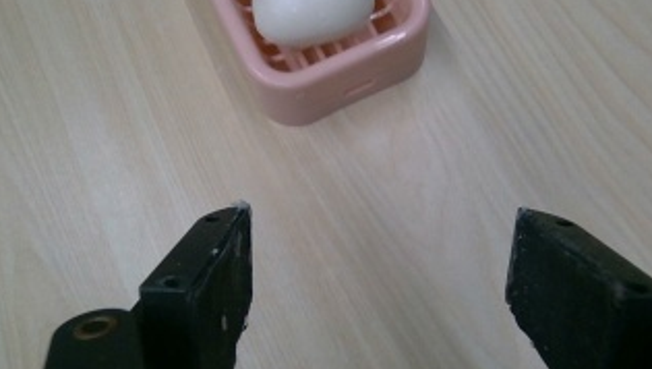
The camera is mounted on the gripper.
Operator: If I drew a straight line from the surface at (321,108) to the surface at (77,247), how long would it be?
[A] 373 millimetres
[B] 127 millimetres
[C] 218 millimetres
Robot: B
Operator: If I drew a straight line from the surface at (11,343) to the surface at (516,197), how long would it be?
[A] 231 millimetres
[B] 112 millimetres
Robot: A
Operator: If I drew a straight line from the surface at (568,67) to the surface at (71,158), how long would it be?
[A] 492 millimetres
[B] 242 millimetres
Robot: B
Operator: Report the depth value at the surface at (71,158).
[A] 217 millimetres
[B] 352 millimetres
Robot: A
